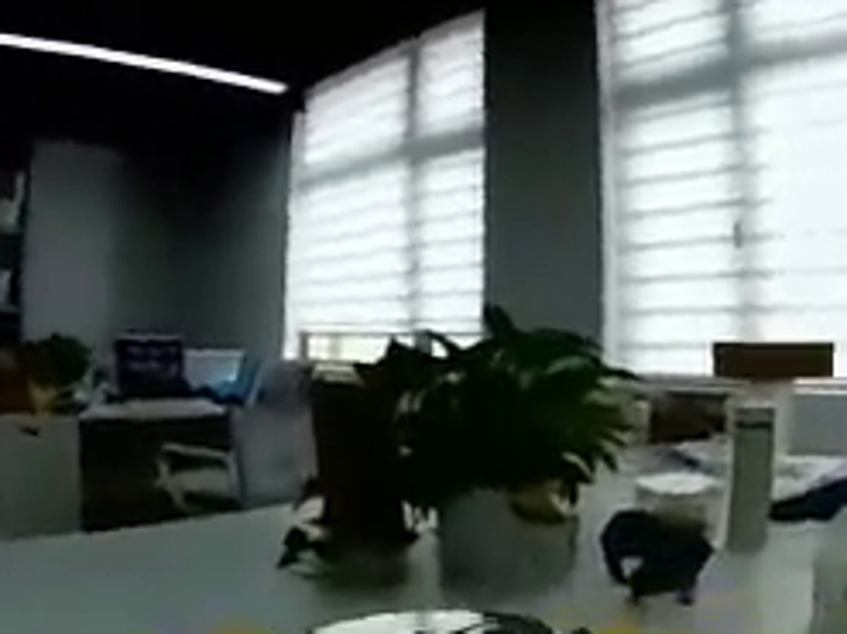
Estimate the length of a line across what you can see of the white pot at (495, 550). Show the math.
True size ≈ 17.8 cm
Edges: (440, 541), (574, 541)
Size in the image = 574 - 440 = 134 px
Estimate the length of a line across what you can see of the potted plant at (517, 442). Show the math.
True size ≈ 33.5 cm
Edges: (483, 337), (560, 575)
Size in the image = √((560 - 483)² + (575 - 337)²) = 250 px
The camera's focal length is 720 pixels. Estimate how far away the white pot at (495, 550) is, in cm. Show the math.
Depth = focal length · true size / size in the image = 720 · 17.8 / 134 = 95.6 cm
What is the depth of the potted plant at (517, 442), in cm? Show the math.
Depth = focal length · true size / size in the image = 720 · 33.5 / 250 = 96.5 cm
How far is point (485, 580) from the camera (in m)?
0.909
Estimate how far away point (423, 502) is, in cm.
94.5
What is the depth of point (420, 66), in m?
3.583
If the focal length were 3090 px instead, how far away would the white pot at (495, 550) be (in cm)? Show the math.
Depth = focal length · true size / size in the image = 3090 · 17.8 / 134 = 410.5 cm
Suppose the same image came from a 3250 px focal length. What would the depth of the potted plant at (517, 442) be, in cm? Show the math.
Depth = focal length · true size / size in the image = 3250 · 33.5 / 250 = 435.5 cm
